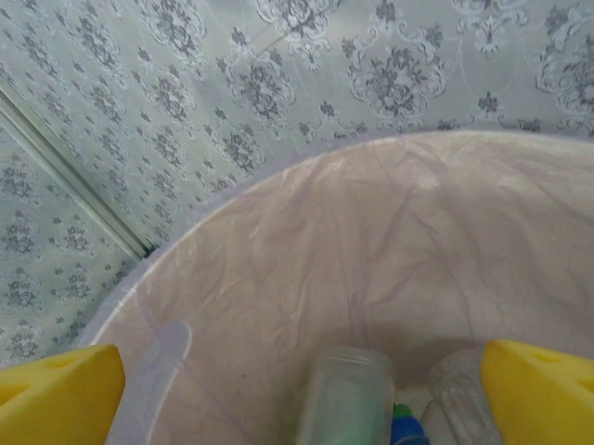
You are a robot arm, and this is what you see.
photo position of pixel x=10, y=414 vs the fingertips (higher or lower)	Lower.
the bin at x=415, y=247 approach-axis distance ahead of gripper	0.15 metres.
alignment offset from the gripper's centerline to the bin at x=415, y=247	Right: 0.08 metres, down: 0.05 metres.
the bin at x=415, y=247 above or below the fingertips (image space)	Above.
